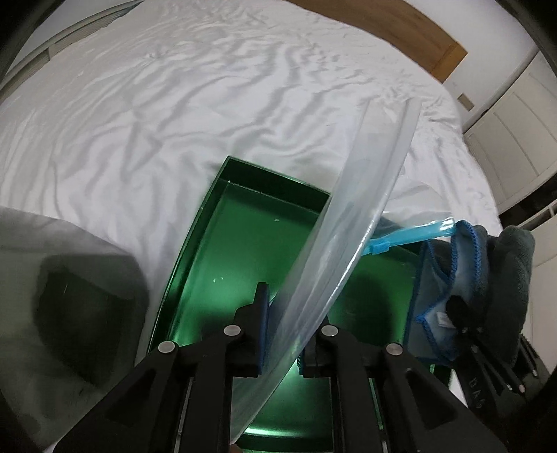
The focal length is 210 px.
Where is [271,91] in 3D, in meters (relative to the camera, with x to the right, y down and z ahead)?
(-0.011, -0.193, 0.242)

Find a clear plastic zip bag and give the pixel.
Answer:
(352,216)

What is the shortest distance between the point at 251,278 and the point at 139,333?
0.10 meters

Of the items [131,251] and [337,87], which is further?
[337,87]

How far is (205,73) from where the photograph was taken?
0.722 ft

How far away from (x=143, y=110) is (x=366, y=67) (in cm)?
68.1

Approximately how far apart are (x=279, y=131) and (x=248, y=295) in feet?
0.55

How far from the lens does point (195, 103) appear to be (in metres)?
0.19

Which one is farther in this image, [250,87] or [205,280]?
[250,87]

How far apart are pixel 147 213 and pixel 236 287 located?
89 millimetres

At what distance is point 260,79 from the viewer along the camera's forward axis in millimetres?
248

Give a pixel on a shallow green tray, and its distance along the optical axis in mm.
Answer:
(243,243), 168 mm

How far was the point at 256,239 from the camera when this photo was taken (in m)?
0.17

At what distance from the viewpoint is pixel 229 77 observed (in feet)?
0.75

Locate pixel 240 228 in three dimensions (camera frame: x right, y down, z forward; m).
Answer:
(-0.032, -0.005, 0.171)

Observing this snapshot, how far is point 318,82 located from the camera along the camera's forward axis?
305 mm

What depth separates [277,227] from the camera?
0.18m

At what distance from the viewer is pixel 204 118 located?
185 mm

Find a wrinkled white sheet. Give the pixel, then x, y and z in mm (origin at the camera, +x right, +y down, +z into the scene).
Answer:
[174,105], at (-116, -142, 182)

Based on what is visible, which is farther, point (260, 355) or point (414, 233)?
point (414, 233)
